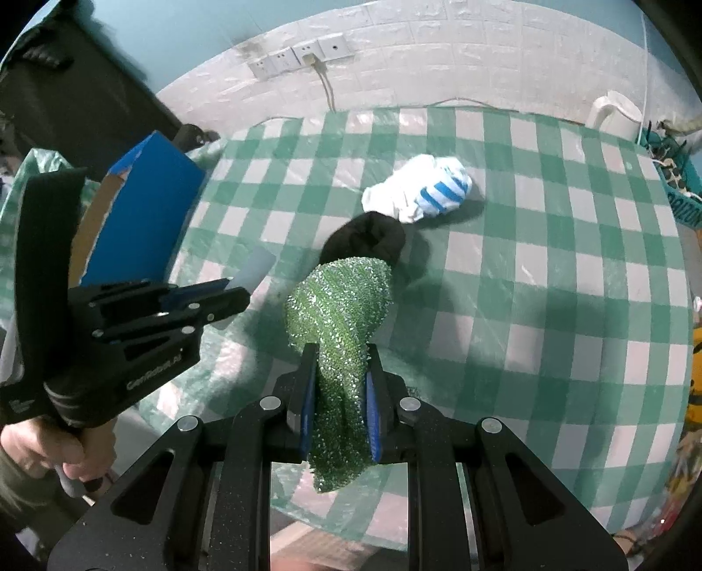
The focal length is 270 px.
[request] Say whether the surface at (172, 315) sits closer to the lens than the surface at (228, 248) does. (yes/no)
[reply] Yes.
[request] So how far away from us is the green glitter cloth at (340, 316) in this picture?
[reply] 4.3 in.
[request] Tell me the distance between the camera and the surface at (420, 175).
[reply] 7.2 in.
